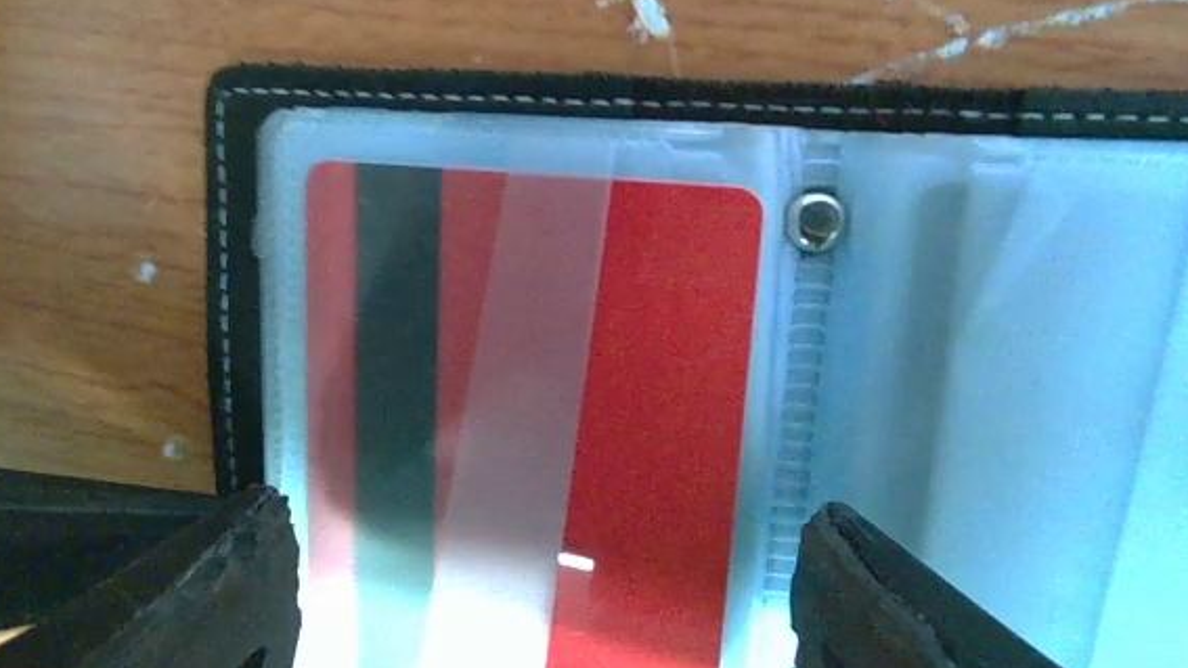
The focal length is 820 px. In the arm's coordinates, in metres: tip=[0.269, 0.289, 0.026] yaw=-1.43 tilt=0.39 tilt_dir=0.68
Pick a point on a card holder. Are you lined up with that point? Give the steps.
Card holder: pixel (558, 338)
Spot straight below the gripper: (560, 517)
Offset right in the image ≈ -0.001 m
Offset up in the image ≈ 0.022 m
Image right, in the arm's axes = (cos(yaw), sin(yaw)) = (cos(-1.43), sin(-1.43)) = (0.140, -0.990)
Image up, in the arm's axes = (-sin(yaw), cos(yaw)) = (0.990, 0.140)
Move = offset right × image right + offset up × image up = -0.001 × (0.140, -0.990) + 0.022 × (0.990, 0.140) = (0.022, 0.004) m
Goal = tip + move = (0.269, 0.289) + (0.022, 0.004) = (0.291, 0.293) m
Length of the move = √(0.022² + 0.004²) = 0.022 m
Lined up (within 0.02 m)? 0.022 ≥ 0.02, so no
